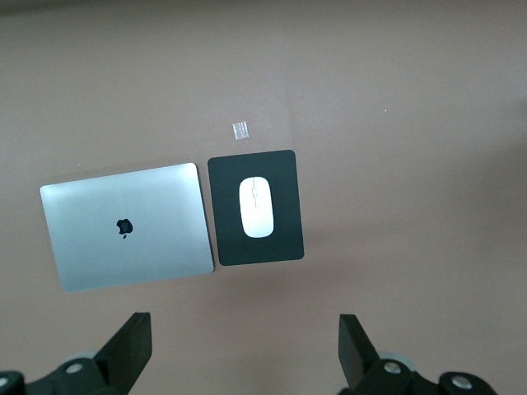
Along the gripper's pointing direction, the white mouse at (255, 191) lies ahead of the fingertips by 0.434 m.
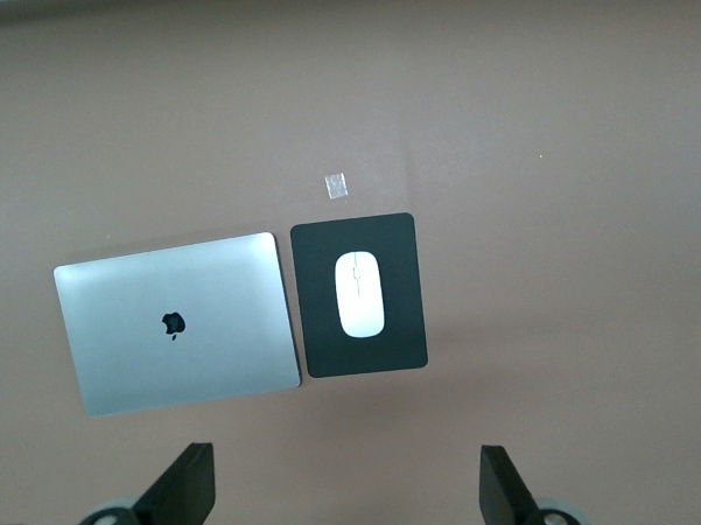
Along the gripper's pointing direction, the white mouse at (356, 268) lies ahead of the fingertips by 0.436 m.
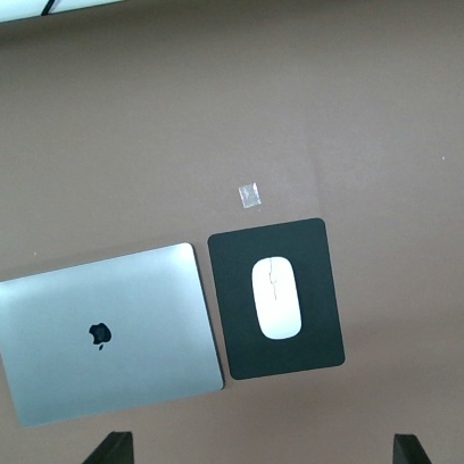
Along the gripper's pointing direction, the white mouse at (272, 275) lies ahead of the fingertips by 0.446 m.
